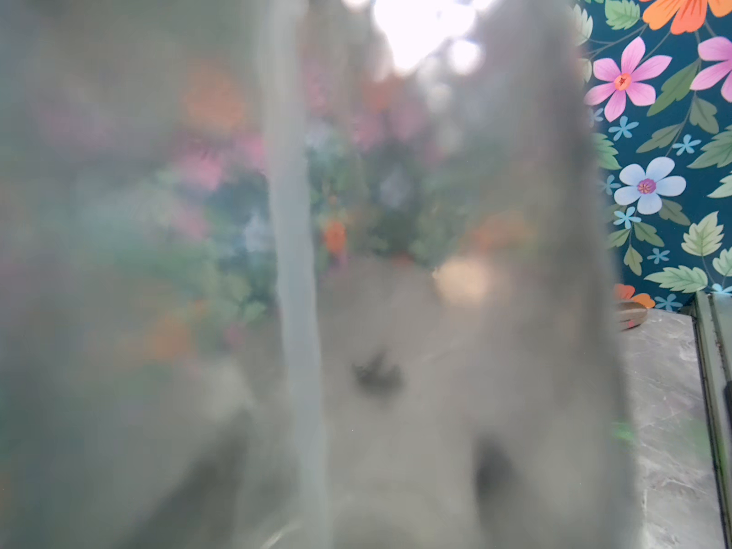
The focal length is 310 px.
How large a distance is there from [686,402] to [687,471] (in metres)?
0.099

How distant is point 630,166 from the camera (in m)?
0.511

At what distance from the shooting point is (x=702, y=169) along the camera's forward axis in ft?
1.527

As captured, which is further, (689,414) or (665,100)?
(665,100)

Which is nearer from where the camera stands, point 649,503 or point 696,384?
point 649,503

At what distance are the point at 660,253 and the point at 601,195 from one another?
0.136 m

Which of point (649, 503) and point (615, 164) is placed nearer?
point (649, 503)

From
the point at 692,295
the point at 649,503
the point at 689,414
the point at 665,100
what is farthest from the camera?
the point at 692,295

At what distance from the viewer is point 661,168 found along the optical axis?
0.491 metres

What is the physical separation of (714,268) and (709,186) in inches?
5.25

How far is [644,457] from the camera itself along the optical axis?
0.344m

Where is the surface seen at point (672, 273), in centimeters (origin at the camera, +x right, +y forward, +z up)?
(53.9, 54.2, 0.2)

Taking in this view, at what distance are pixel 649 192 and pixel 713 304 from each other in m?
0.201

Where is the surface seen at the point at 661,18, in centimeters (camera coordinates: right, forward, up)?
(40.2, 42.2, 32.7)

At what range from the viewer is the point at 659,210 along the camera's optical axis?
0.515m

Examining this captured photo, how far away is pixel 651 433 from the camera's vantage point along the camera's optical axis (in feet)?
1.199

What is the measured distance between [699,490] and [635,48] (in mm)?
532

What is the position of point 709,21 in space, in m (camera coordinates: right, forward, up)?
(0.443, 0.402, 0.305)

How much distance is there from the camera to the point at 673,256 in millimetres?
531

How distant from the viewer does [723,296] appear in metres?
0.515

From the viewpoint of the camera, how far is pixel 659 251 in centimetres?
54.0

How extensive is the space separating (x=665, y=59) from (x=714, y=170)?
0.170 meters

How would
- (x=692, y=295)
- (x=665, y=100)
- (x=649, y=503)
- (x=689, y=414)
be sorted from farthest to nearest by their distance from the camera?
(x=692, y=295) → (x=665, y=100) → (x=689, y=414) → (x=649, y=503)
